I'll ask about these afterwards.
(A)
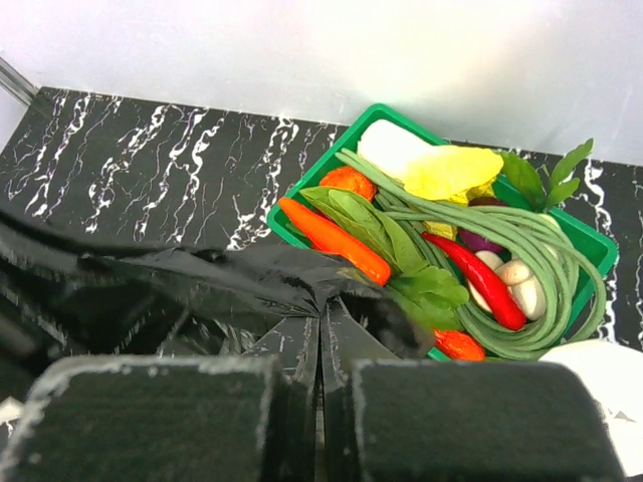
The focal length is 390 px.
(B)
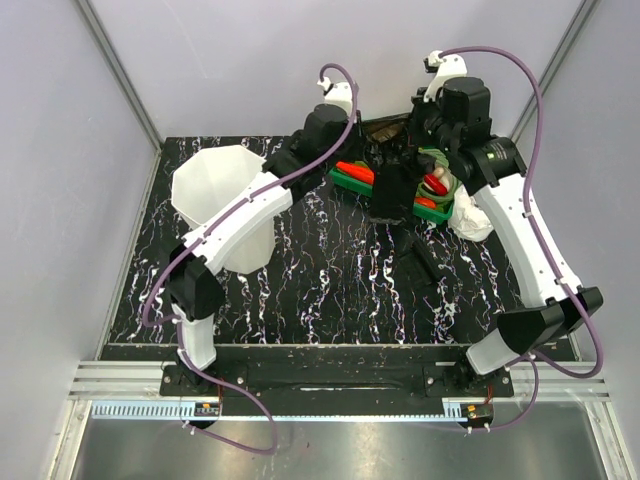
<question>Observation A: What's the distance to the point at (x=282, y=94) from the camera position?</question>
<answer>Roughly 61.3 cm.</answer>
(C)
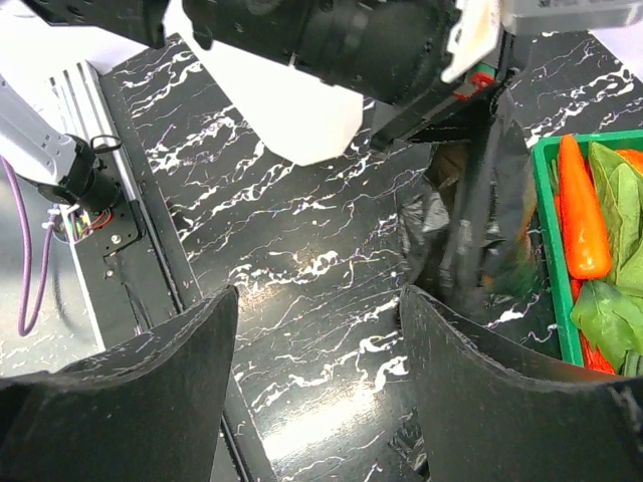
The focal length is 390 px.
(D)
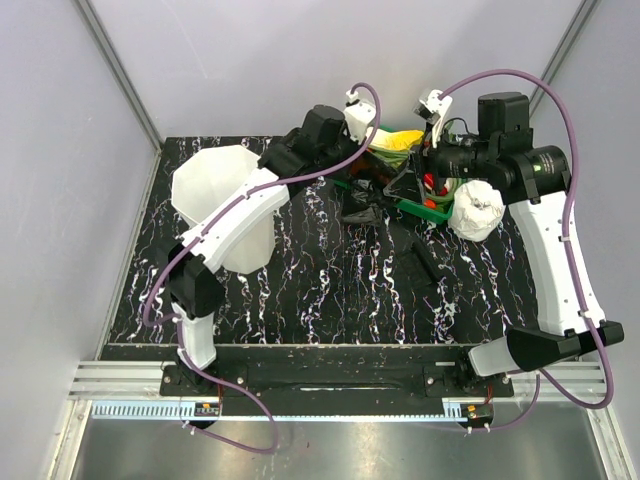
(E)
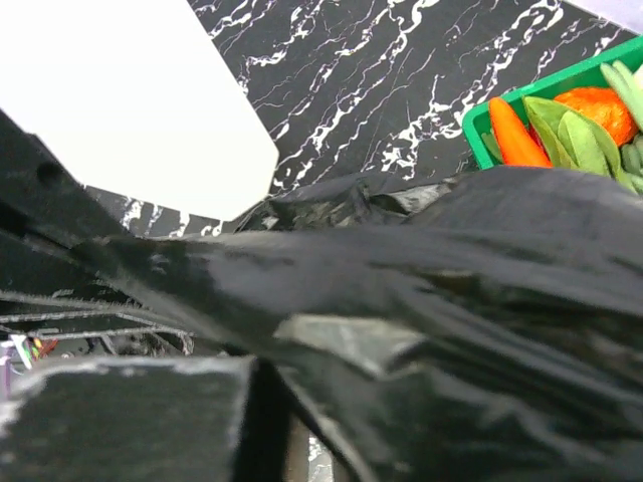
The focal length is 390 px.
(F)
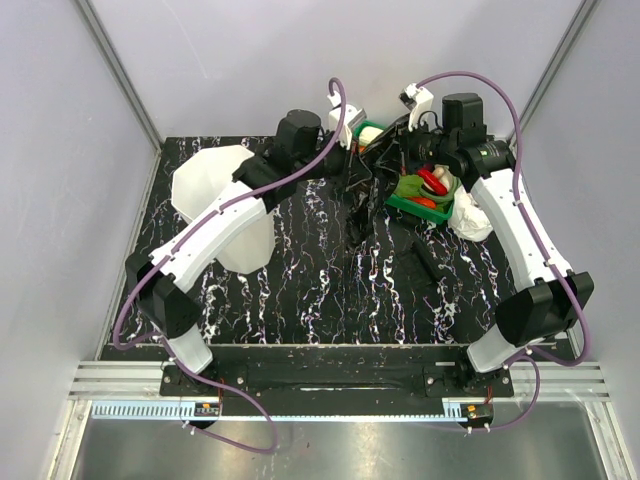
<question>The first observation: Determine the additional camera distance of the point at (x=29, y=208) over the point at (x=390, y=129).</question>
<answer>Roughly 10.8 cm.</answer>
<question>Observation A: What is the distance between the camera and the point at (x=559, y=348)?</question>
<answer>Roughly 39.4 cm.</answer>
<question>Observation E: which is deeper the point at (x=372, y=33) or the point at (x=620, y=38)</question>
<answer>The point at (x=372, y=33).</answer>
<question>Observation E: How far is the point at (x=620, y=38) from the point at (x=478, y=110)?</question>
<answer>Roughly 19.9 cm.</answer>
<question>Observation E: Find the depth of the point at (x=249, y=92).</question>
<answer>Roughly 58.8 cm.</answer>
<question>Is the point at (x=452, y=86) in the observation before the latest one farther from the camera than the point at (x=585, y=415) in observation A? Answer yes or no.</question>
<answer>Yes.</answer>
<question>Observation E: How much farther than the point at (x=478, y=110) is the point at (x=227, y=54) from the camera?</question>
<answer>Roughly 21.3 cm.</answer>
